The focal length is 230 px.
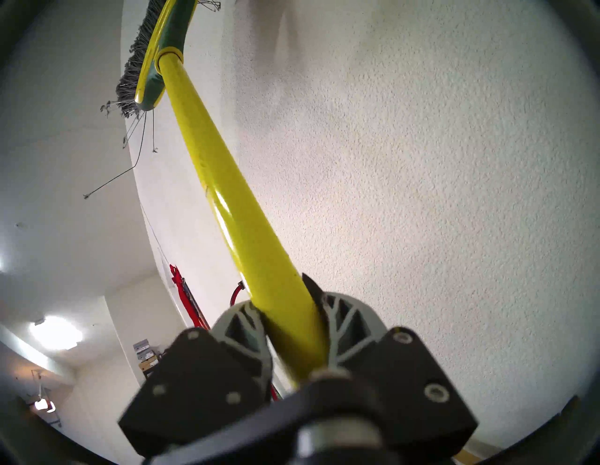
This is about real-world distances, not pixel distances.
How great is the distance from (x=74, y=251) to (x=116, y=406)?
11.218 feet

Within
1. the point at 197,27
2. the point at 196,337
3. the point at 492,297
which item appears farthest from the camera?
the point at 197,27

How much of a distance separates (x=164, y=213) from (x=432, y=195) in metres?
1.511

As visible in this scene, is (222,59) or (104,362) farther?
(104,362)

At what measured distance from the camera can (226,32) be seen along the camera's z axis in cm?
38.4

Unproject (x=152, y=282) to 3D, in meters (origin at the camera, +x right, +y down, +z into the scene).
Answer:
(-2.323, 0.870, 3.465)

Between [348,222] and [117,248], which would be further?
[117,248]

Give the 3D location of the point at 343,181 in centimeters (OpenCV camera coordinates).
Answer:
(6.3, -6.3, 30.7)

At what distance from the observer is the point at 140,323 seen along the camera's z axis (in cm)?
292.9

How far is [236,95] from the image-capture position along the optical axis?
425 millimetres

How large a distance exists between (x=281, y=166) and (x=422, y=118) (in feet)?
0.786

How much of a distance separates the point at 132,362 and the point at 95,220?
183.4cm

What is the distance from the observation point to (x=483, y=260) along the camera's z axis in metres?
0.206

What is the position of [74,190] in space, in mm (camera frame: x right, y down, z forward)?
(-2149, -367, 1842)

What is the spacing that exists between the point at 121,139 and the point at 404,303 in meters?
2.529

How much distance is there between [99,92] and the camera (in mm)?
1453

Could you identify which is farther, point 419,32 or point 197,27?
point 197,27

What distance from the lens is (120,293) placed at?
319.8 cm

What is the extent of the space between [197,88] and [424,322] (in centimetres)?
69.0

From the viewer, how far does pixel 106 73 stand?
138.7 cm

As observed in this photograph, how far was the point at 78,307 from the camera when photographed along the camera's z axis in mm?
2846

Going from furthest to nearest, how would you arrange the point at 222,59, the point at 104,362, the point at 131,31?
the point at 104,362 > the point at 131,31 > the point at 222,59

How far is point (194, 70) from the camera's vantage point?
1.718 feet
